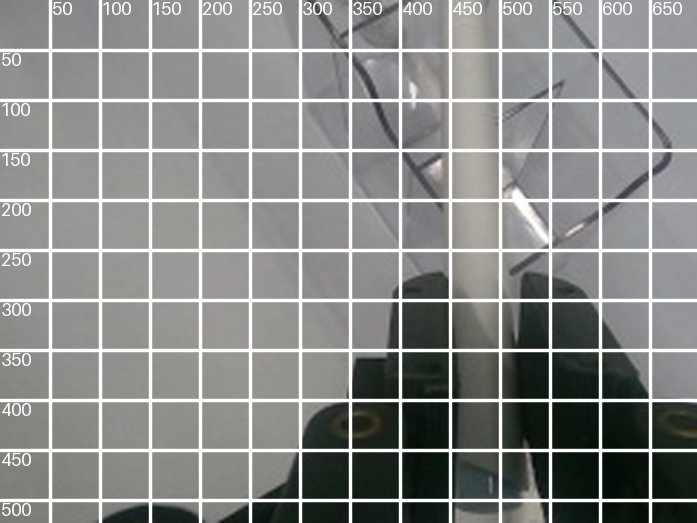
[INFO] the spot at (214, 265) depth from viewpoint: 26.8 centimeters
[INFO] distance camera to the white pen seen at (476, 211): 9.6 centimeters
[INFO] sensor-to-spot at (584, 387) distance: 6.9 centimeters
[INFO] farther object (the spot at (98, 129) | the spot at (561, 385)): the spot at (98, 129)
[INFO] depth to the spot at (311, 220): 27.1 centimeters
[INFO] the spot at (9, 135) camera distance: 29.0 centimeters
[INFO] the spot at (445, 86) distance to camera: 13.9 centimeters
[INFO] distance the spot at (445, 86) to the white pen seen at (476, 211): 5.3 centimeters
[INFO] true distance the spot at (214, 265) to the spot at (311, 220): 4.5 centimeters
